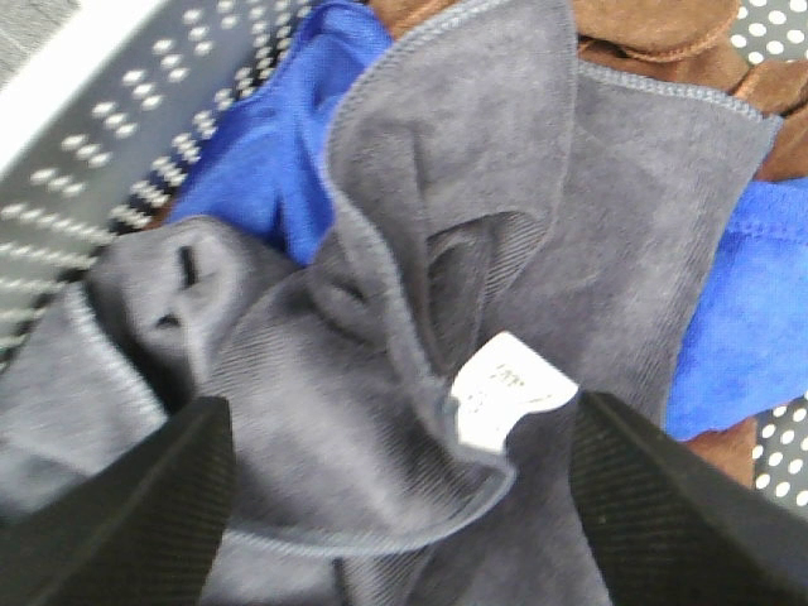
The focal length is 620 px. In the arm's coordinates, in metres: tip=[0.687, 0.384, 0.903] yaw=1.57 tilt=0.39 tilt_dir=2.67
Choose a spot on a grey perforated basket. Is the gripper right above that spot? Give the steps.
Grey perforated basket: pixel (75, 139)
Where the gripper would land: (361, 384)
Gap right in the picture ≈ -0.068 m
Gap up in the picture ≈ 0.062 m
Picture right, in the arm's axes = (cos(yaw), sin(yaw)) = (cos(1.57), sin(1.57)) = (0.001, 1.000)
Picture up, in the arm's axes = (-sin(yaw), cos(yaw)) = (-1.000, 0.001)
Move = gap right * picture right + gap up * picture up = -0.068 * (0.001, 1.000) + 0.062 * (-1.000, 0.001) = (-0.062, -0.068) m
Goal = tip + move = (0.687, 0.384) + (-0.062, -0.068) = (0.625, 0.316) m
Distance to move = sqrt((-0.062)^2 + (-0.068)^2) = 0.092 m
Lined up (within 0.02 m)? 0.092 >= 0.02, so no
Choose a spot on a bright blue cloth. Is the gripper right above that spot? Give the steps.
Bright blue cloth: pixel (265, 152)
Where the gripper would land: (361, 384)
Gap right in the picture ≈ -0.027 m
Gap up in the picture ≈ 0.073 m
Picture right, in the arm's axes = (cos(yaw), sin(yaw)) = (cos(1.57), sin(1.57)) = (0.001, 1.000)
Picture up, in the arm's axes = (-sin(yaw), cos(yaw)) = (-1.000, 0.001)
Move = gap right * picture right + gap up * picture up = -0.027 * (0.001, 1.000) + 0.073 * (-1.000, 0.001) = (-0.073, -0.027) m
Goal = tip + move = (0.687, 0.384) + (-0.073, -0.027) = (0.614, 0.357) m
Distance to move = sqrt((-0.073)^2 + (-0.027)^2) = 0.078 m
Lined up (within 0.02 m)? 0.078 >= 0.02, so no
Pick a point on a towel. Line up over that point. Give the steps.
Towel: pixel (568, 229)
Where the gripper would land: (361, 384)
Gap right in the picture ≈ 0.078 m
Gap up in the picture ≈ 0.047 m
Picture right, in the arm's axes = (cos(yaw), sin(yaw)) = (cos(1.57), sin(1.57)) = (0.001, 1.000)
Picture up, in the arm's axes = (-sin(yaw), cos(yaw)) = (-1.000, 0.001)
Move = gap right * picture right + gap up * picture up = 0.078 * (0.001, 1.000) + 0.047 * (-1.000, 0.001) = (-0.047, 0.078) m
Goal = tip + move = (0.687, 0.384) + (-0.047, 0.078) = (0.640, 0.462) m
Distance to move = sqrt((-0.047)^2 + 0.078^2) = 0.091 m
Lined up to begin with (within 0.02 m)? 0.091 >= 0.02, so no
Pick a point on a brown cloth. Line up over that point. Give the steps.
Brown cloth: pixel (658, 24)
Where the gripper would land: (361, 384)
Gap right in the picture ≈ 0.115 m
Gap up in the picture ≈ 0.124 m
Picture right, in the arm's axes = (cos(yaw), sin(yaw)) = (cos(1.57), sin(1.57)) = (0.001, 1.000)
Picture up, in the arm's axes = (-sin(yaw), cos(yaw)) = (-1.000, 0.001)
Move = gap right * picture right + gap up * picture up = 0.115 * (0.001, 1.000) + 0.124 * (-1.000, 0.001) = (-0.124, 0.115) m
Goal = tip + move = (0.687, 0.384) + (-0.124, 0.115) = (0.563, 0.499) m
Distance to move = sqrt((-0.124)^2 + 0.115^2) = 0.169 m
Lined up to begin with (within 0.02 m)? 0.169 >= 0.02, so no
